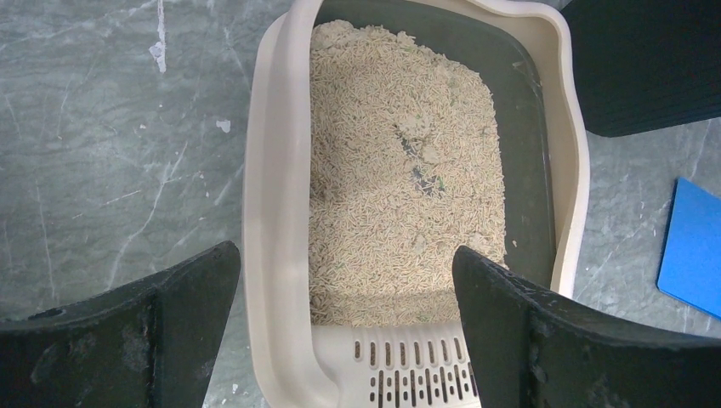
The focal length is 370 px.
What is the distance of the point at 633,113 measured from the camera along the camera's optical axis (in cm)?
40.2

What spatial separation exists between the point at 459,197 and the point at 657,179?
1.055ft

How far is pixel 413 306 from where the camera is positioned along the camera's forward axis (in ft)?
1.121

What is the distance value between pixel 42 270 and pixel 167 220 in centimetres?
9.1

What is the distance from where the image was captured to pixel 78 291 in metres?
0.274

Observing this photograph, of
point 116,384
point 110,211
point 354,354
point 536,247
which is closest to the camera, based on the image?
point 116,384

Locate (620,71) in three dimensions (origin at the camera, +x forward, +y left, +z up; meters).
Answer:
(0.373, -0.269, 0.138)

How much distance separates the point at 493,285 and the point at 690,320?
22.33 inches

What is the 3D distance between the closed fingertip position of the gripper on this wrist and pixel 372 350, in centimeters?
15.2

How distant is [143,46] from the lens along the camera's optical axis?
30.4 centimetres

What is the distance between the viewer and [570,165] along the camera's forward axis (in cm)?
30.1

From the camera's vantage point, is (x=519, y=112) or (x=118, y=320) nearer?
(x=118, y=320)

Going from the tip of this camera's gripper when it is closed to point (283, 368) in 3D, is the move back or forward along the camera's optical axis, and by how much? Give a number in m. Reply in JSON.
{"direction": "forward", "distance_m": 0.088}

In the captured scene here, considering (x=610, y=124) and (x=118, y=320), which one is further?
(x=610, y=124)

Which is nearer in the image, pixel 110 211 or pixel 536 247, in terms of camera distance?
pixel 110 211

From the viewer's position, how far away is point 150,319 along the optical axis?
0.282 ft

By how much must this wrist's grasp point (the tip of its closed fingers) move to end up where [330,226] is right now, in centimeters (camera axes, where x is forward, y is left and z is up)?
(17.1, 1.9, 0.0)

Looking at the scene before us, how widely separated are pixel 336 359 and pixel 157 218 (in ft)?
0.594

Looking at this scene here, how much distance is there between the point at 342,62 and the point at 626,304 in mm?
443

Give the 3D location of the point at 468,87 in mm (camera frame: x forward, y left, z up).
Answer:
(383, -114, 125)

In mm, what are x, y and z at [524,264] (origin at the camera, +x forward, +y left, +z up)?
(363, -164, -58)

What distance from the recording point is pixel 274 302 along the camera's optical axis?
0.239 meters

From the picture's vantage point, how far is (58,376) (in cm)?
6.0

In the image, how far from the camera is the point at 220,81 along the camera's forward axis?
0.321 metres

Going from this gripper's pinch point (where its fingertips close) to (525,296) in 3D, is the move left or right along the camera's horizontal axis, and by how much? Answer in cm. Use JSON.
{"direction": "right", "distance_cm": 4.7}

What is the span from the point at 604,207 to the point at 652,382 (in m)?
0.482

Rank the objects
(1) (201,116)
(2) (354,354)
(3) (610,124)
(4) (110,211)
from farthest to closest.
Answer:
1. (3) (610,124)
2. (1) (201,116)
3. (4) (110,211)
4. (2) (354,354)
